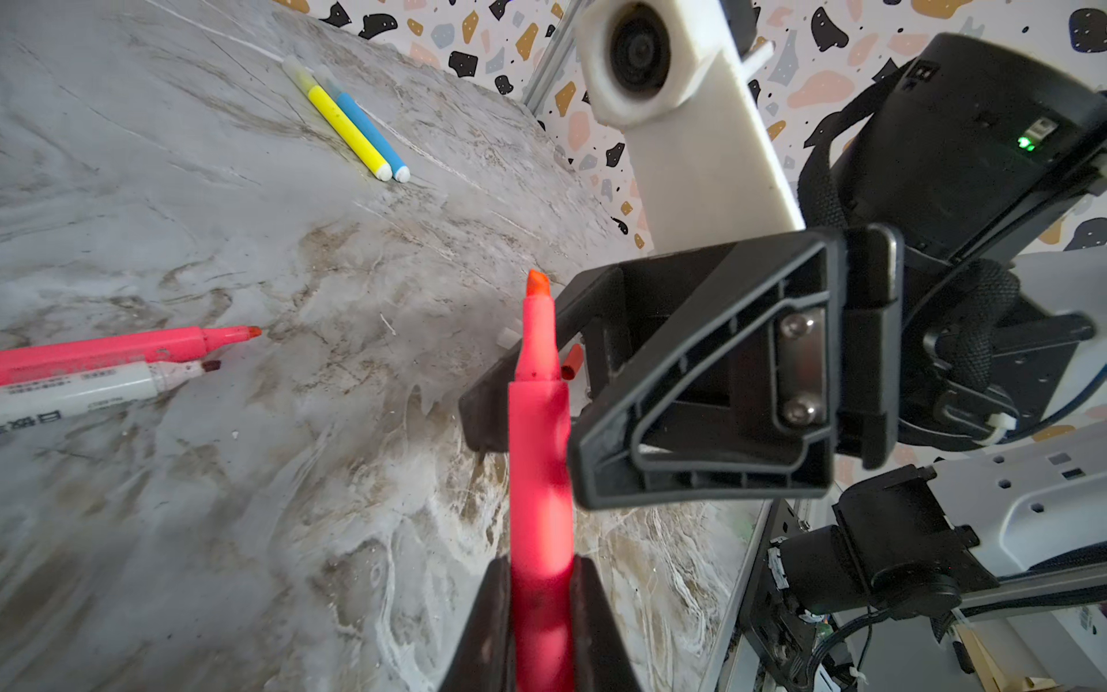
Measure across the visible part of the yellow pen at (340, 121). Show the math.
Real span: about 14.9 cm
Edges: (285, 58), (389, 178)
Apparent span = sqrt((389 - 285)^2 + (178 - 58)^2) = 159 px
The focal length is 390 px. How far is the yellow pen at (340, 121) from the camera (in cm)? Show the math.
Distance = focal length * real span / apparent span = 390 * 14.9 / 159 = 36.5 cm
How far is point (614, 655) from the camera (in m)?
0.065
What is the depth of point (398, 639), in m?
0.181
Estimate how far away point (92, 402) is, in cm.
15.4
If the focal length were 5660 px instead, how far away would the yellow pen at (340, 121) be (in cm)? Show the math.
Distance = focal length * real span / apparent span = 5660 * 14.9 / 159 = 530.4 cm
